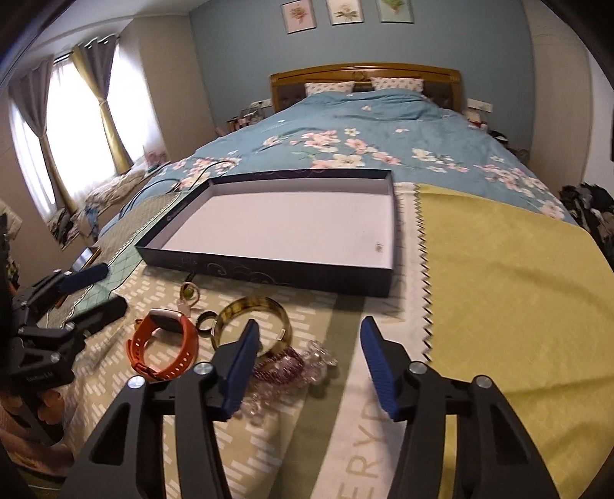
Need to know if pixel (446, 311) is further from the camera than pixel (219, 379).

Yes.

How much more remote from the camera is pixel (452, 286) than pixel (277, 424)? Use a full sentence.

The additional distance from the camera to pixel (452, 286), beyond pixel (277, 424), is 5.4 cm.

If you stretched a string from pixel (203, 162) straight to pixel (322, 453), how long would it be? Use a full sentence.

A straight line from pixel (203, 162) to pixel (322, 453) would be 117.2 cm long.

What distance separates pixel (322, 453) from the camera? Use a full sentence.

The estimated depth of pixel (322, 453) from the camera is 10.4 cm.

